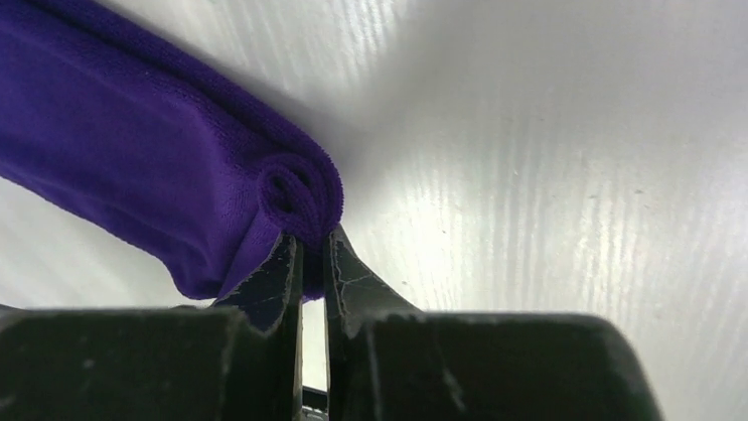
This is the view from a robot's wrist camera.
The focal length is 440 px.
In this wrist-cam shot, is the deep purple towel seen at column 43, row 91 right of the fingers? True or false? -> False.
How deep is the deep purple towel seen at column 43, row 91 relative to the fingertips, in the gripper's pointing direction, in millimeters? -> 59 millimeters.
